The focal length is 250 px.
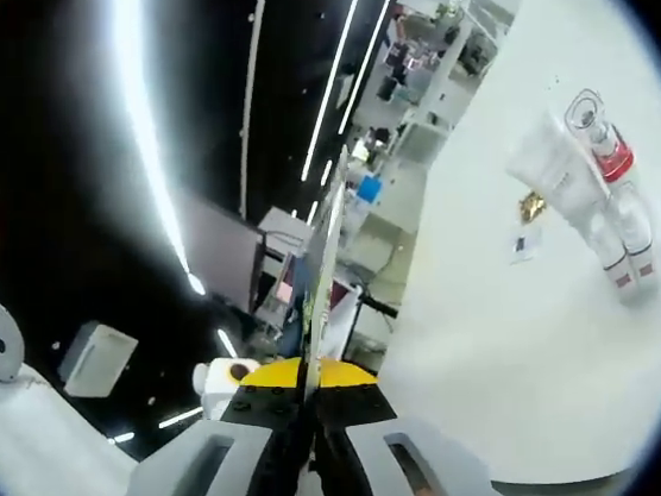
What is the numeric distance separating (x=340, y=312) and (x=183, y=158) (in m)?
2.556

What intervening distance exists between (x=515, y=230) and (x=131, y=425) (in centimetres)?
548.8

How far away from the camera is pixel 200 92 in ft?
6.443

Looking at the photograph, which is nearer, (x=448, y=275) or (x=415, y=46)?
(x=448, y=275)

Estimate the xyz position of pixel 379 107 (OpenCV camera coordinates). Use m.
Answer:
(0.993, -2.673, 4.242)

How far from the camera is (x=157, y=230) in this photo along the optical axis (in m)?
2.299

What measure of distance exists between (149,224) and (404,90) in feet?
14.908

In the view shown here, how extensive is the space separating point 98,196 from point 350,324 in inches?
88.45

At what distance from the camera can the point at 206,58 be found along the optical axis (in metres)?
1.736

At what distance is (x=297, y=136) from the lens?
436.1 centimetres

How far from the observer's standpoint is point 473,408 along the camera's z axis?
0.248 meters

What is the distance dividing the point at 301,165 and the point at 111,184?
3908mm

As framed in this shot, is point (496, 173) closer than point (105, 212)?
Yes

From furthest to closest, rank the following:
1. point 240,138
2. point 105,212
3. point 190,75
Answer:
point 240,138, point 190,75, point 105,212

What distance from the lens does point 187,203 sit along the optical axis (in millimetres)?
642

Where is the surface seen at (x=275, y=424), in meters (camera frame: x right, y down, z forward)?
(-0.016, 0.054, 0.062)

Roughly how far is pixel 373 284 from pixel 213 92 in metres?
3.505

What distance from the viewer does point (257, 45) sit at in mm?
2015

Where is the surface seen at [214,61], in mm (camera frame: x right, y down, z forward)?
(-1120, -1914, 1838)

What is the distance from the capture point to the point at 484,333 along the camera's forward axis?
32.1 cm

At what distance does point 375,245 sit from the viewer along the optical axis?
3.755m

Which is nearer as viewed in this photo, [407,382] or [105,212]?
[407,382]

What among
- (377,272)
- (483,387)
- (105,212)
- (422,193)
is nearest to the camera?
(483,387)
